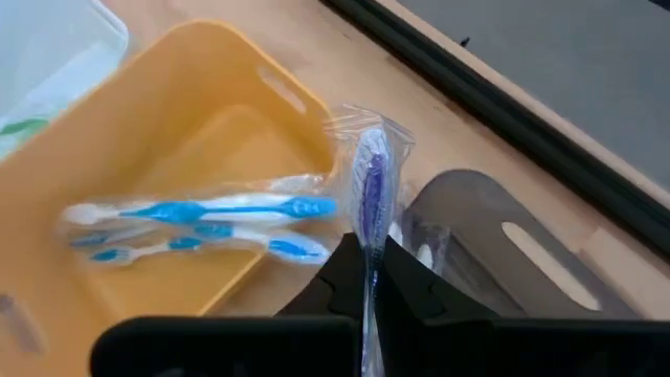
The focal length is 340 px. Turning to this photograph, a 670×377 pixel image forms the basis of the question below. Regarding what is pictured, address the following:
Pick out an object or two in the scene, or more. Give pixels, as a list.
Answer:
- clear wrapper [371, 194]

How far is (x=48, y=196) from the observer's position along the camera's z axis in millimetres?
216

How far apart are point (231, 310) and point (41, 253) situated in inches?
5.01

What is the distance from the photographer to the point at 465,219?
23.5cm

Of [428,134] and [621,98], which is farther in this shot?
[621,98]

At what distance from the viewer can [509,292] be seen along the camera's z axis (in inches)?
8.73

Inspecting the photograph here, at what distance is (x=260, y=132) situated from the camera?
0.883ft

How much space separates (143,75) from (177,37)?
0.032m

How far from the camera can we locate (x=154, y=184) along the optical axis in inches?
10.31

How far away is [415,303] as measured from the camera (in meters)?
0.063

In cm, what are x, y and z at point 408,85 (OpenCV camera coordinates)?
(6.0, -8.5, 27.6)

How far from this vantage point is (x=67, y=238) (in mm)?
231

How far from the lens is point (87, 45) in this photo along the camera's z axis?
28.9 centimetres

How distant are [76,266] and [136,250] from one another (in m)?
0.046

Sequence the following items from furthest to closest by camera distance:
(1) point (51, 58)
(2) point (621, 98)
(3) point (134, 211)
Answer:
(2) point (621, 98), (1) point (51, 58), (3) point (134, 211)

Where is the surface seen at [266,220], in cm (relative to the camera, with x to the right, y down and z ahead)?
(-3.6, 1.6, 17.9)

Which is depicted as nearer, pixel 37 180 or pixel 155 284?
pixel 37 180

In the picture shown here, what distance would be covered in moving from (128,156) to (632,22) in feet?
3.700
